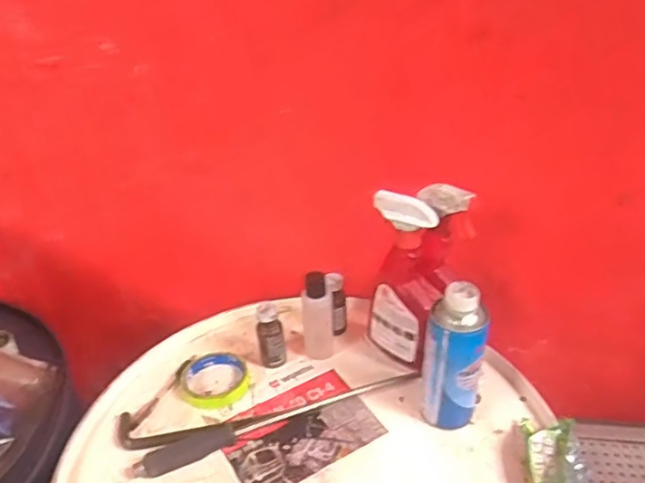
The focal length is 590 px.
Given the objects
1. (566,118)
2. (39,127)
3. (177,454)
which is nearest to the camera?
(177,454)

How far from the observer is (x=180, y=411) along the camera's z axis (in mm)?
748

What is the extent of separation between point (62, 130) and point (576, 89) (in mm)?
688

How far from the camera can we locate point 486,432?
714mm

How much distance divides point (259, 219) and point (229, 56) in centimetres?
24.4

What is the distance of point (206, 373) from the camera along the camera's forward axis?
796 millimetres

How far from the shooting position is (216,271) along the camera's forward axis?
0.94 m

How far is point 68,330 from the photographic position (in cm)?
101.0

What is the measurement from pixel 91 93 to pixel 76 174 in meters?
0.14

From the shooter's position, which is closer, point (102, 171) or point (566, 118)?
point (566, 118)

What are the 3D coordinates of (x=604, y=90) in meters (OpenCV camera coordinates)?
(0.331, -0.177, 0.695)

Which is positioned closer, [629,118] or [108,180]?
[629,118]

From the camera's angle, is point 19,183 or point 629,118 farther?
point 19,183

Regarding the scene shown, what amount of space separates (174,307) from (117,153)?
0.888 ft

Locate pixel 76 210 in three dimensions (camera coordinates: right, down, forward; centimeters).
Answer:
(-37.9, -4.8, 91.4)

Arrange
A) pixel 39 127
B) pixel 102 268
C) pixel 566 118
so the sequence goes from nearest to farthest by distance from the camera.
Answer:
pixel 566 118, pixel 39 127, pixel 102 268

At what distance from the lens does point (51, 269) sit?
3.160ft

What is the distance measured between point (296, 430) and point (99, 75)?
52.3 cm

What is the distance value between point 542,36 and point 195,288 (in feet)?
2.04

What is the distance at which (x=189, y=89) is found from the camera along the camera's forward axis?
78.4 cm

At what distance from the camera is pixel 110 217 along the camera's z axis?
0.92m

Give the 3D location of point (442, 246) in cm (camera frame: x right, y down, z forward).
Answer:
(15.3, 0.6, 75.5)

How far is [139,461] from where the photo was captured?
2.190 feet
